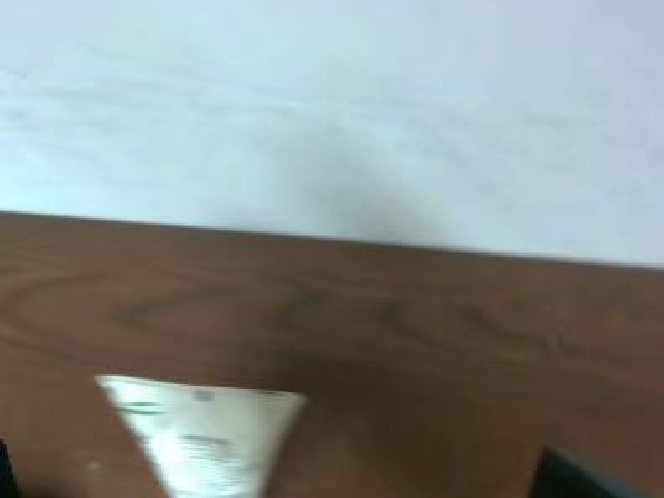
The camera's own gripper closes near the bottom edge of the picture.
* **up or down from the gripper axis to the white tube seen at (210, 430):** down
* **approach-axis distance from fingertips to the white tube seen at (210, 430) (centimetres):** 11
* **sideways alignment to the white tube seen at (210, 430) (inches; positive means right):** -1
